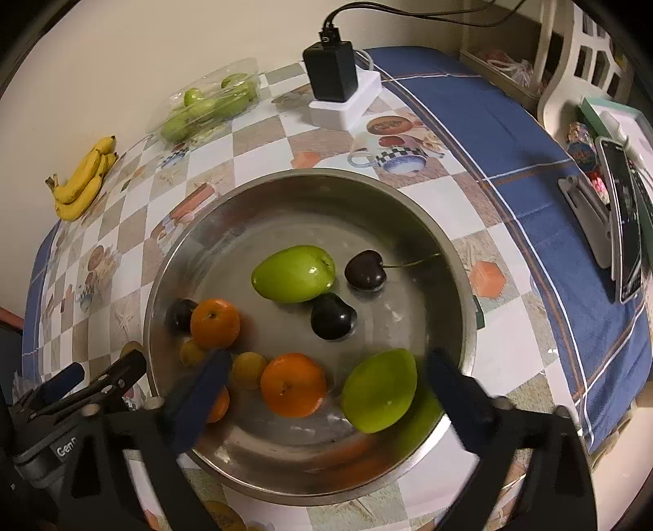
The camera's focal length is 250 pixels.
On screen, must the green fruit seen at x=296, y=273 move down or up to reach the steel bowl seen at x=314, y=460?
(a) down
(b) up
(a) down
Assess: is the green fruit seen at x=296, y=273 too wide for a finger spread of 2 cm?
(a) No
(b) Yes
(b) Yes
